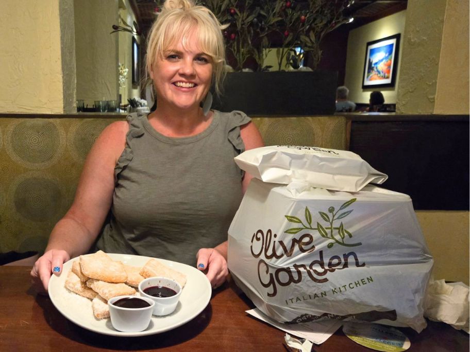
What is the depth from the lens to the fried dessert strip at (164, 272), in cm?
81.3
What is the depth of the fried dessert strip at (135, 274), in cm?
78.7
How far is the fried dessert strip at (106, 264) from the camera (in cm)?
74.1
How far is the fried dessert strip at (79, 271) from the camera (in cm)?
77.1
